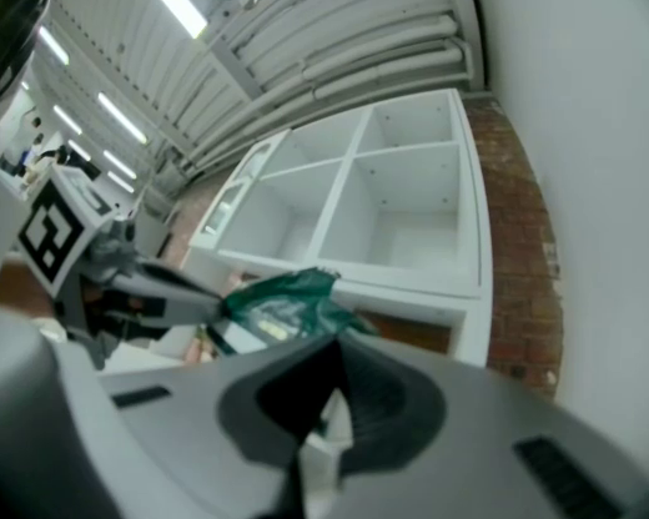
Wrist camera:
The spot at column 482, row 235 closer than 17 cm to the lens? no
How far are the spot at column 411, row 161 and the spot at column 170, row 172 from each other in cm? 446.8 cm
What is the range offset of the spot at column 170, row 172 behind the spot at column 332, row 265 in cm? 264.5 cm
